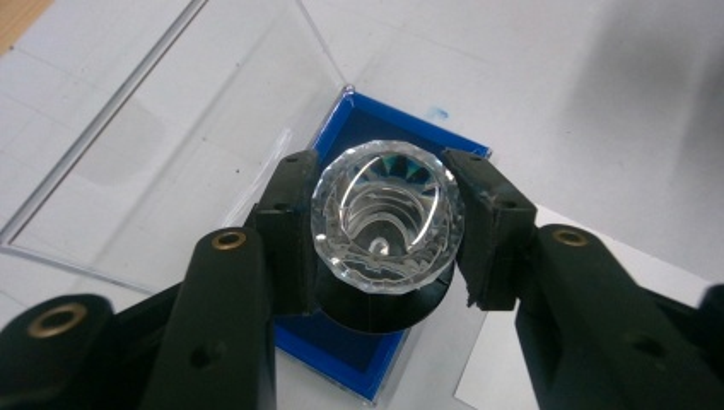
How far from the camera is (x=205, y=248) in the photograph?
7.4 centimetres

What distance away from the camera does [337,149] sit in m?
0.19

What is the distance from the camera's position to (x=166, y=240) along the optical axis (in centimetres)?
19.8

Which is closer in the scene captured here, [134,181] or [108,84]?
[134,181]

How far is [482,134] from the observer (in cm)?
21.1

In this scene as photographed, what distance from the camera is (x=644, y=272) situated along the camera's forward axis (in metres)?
0.18

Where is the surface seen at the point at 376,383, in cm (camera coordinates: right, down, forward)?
(0.6, 7.6, 15.9)

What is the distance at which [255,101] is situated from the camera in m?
0.22

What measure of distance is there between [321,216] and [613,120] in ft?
0.66

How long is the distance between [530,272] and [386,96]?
163 millimetres

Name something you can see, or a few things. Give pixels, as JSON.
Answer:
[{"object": "clear-handled stamp", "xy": [386, 219]}]

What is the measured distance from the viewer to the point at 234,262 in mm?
70

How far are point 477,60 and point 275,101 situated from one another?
0.12 metres

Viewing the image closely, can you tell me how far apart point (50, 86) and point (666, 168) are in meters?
0.37

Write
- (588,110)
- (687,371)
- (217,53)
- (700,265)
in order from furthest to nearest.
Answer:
(217,53) → (588,110) → (700,265) → (687,371)

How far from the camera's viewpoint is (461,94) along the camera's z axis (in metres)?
0.22

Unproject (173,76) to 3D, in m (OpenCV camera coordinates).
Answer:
(-0.118, -0.081, 0.229)

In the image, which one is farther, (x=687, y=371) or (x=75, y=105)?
(x=75, y=105)
